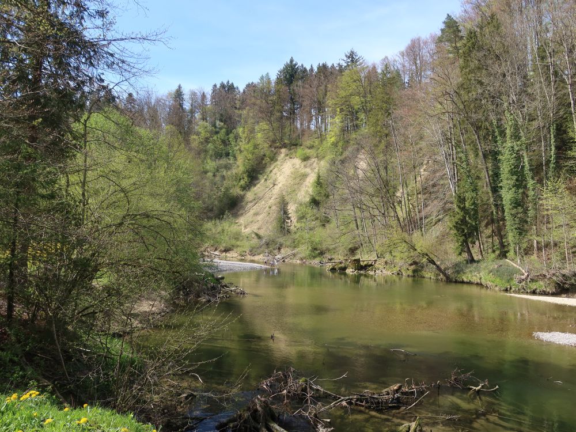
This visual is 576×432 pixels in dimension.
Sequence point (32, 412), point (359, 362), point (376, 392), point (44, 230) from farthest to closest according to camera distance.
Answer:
point (359, 362) > point (376, 392) > point (44, 230) > point (32, 412)

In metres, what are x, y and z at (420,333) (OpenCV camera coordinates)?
(4.80, 4.26, 14.00)

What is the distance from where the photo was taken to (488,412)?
7.86 meters

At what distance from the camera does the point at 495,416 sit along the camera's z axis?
768cm

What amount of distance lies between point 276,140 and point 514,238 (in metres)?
46.2

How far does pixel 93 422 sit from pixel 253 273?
26.8 metres

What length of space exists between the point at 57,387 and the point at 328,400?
5164mm

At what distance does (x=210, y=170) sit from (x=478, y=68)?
4574cm

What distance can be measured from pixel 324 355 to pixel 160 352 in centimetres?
582

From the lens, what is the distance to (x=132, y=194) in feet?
29.5

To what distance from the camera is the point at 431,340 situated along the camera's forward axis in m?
13.1

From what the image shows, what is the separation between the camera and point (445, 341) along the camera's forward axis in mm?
12961

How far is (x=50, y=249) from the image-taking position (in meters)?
6.68

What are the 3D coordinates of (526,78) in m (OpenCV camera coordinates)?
(17.62, -10.21, 28.53)

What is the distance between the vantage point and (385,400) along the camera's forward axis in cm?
805

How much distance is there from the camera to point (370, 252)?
36.8m

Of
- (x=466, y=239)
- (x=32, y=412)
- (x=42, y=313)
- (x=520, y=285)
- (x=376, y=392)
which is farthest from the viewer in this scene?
(x=466, y=239)

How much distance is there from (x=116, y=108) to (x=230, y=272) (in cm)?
2508

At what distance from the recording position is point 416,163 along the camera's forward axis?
117 ft

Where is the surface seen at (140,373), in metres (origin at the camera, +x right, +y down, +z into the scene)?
(-2.77, 2.95, 7.23)

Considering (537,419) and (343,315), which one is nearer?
(537,419)

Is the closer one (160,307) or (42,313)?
(42,313)

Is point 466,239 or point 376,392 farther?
point 466,239
